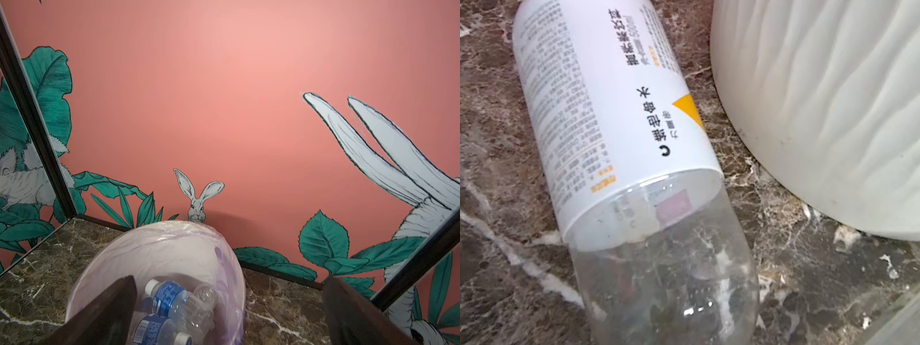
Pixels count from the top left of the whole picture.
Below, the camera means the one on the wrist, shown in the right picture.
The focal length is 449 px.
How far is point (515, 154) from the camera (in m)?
0.218
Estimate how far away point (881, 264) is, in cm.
23.2
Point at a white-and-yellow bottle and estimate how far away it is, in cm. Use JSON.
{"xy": [616, 109], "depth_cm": 16.4}
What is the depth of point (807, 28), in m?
0.160
